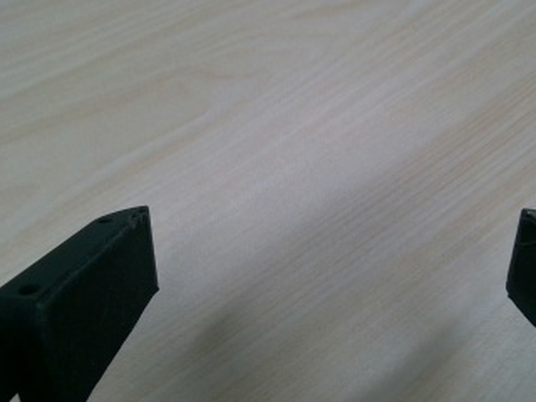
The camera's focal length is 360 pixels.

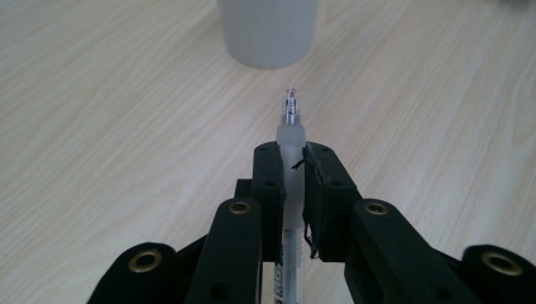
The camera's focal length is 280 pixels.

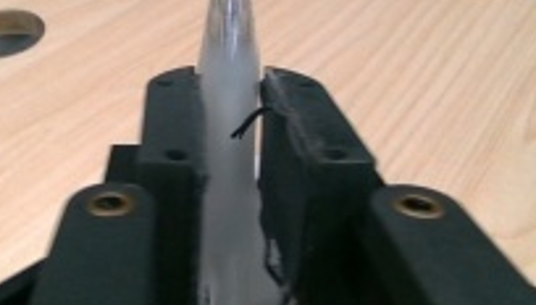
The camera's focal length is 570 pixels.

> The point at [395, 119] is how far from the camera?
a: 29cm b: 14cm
a
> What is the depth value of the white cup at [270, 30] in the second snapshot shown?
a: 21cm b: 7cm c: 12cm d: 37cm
a
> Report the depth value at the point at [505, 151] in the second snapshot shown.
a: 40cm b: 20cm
b
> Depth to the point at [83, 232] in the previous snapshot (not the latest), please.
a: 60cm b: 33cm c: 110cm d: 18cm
d
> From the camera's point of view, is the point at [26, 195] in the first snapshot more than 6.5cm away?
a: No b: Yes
b
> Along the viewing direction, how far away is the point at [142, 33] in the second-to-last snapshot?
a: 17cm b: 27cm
b
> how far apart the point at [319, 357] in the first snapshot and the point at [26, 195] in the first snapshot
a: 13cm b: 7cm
a
